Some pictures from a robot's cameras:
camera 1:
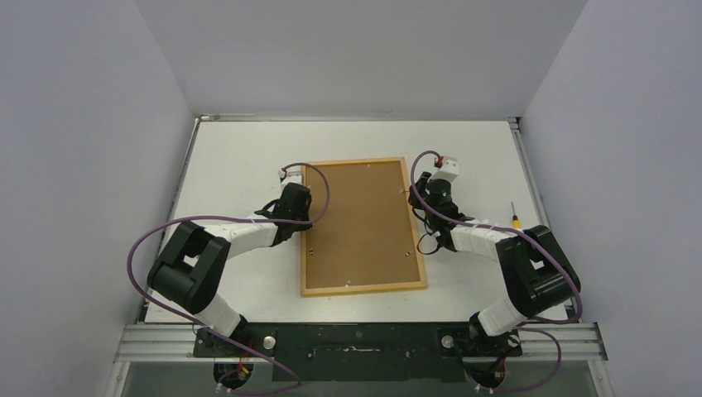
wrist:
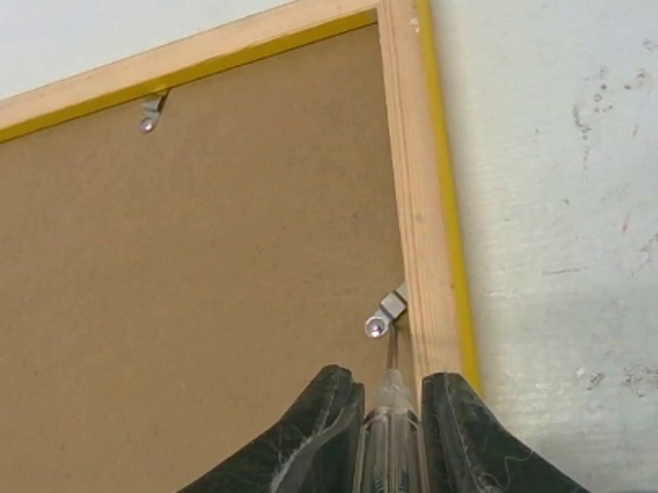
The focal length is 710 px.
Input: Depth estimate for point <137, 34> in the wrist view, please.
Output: approx. 13.3 inches
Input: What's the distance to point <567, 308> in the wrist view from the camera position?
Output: approx. 8.4 inches
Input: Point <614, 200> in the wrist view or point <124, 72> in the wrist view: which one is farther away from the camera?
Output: point <124, 72> in the wrist view
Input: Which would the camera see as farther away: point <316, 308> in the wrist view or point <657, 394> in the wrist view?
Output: point <316, 308> in the wrist view
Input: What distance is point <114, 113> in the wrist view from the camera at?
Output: approx. 12.4 inches
